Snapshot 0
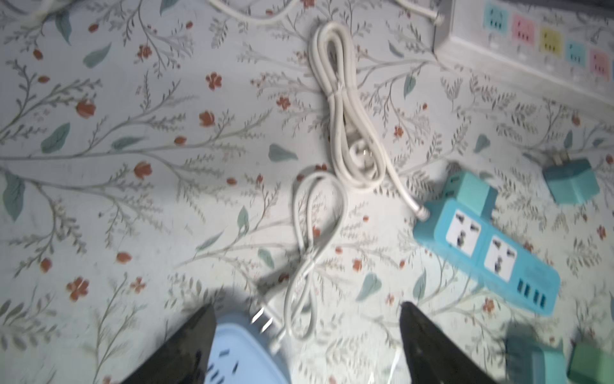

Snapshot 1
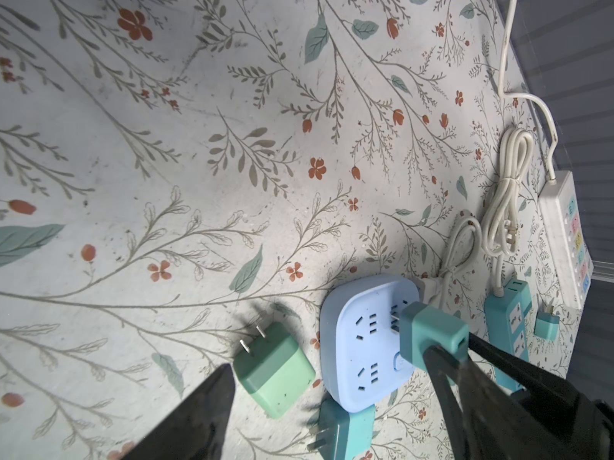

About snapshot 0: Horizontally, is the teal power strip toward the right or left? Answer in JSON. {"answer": "right"}
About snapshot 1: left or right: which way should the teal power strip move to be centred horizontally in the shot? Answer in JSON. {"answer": "left"}
